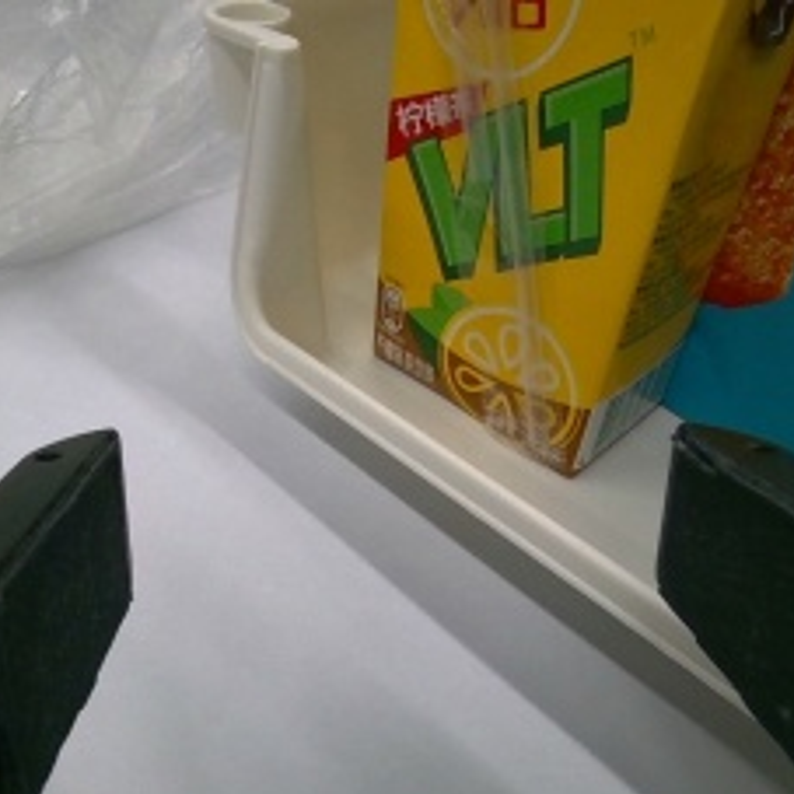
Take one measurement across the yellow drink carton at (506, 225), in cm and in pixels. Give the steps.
True size ≈ 7.0 cm
Edge pixels: (382, 217), (717, 239)
Apparent size = √((717 - 382)² + (239 - 217)²) = 336 px
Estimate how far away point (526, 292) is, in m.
0.156
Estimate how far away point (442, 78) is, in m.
0.148
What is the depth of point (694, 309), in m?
0.170
